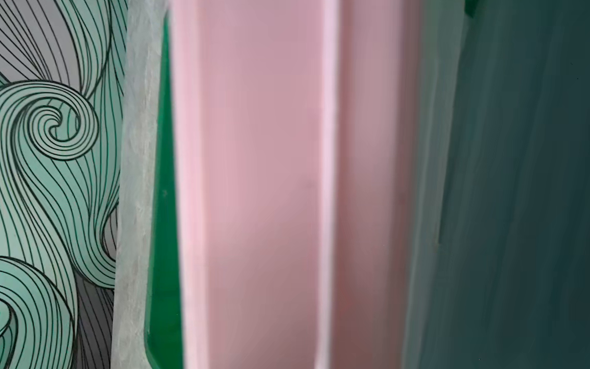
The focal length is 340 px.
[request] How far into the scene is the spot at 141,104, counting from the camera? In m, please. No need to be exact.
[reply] Around 0.49m.
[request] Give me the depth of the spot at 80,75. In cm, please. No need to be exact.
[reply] Around 57cm.
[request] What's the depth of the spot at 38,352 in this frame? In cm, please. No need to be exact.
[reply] Around 58cm.
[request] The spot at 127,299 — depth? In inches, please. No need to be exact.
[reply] Around 21in.
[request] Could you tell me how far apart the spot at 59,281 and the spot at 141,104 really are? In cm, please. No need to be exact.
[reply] Around 35cm.
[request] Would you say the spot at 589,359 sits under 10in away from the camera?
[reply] Yes.
